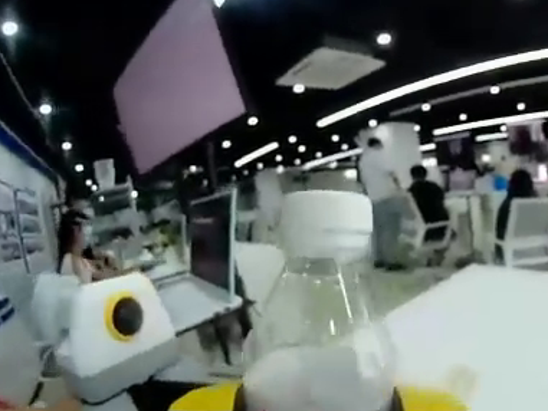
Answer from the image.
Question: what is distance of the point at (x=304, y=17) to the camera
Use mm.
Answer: 2580 millimeters.

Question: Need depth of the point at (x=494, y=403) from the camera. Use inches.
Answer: 11.4 inches.

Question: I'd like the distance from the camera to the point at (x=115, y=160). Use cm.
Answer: 443.2 centimeters.

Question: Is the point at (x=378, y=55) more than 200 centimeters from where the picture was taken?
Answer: Yes.

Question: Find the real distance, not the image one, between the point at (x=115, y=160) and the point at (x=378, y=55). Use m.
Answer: 4.024 meters.

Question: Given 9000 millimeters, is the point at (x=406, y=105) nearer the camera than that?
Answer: Yes.

